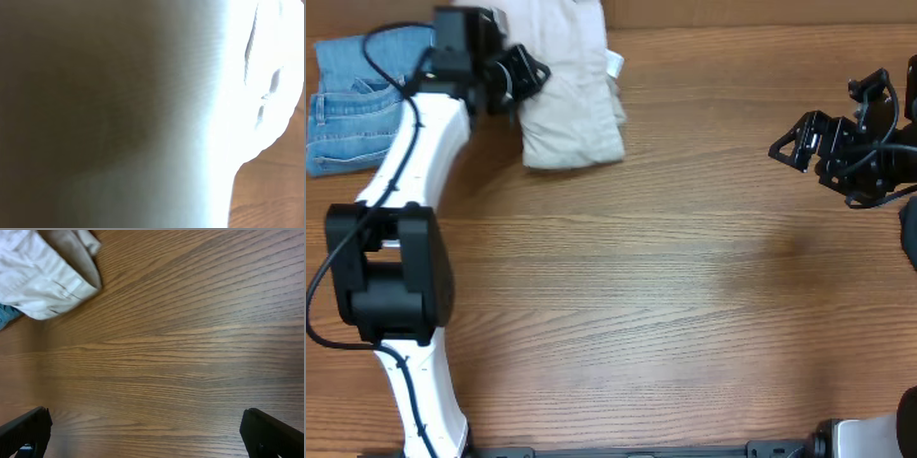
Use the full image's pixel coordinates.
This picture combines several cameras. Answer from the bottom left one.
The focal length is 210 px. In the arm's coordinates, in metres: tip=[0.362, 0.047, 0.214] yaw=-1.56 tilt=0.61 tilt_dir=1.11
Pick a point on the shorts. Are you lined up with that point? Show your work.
Shorts: pixel (34, 271)
Going straight down, the gripper lands at: (232, 346)
Offset right in the image ~ -0.303 m
Offset up in the image ~ 0.111 m
Image right, in the arm's axes = (cos(yaw), sin(yaw)) = (cos(-1.56), sin(-1.56)) = (0.011, -1.000)
Image up, in the arm's axes = (-sin(yaw), cos(yaw)) = (1.000, 0.011)
Move = offset right * image right + offset up * image up = -0.303 * (0.011, -1.000) + 0.111 * (1.000, 0.011) = (0.108, 0.304) m
New position = tip + move = (0.362, 0.047) + (0.108, 0.304) = (0.470, 0.351) m
Length of the move = sqrt(0.108**2 + 0.304**2) = 0.323 m
Lined up (within 0.02 m)? 0.323 >= 0.02, so no
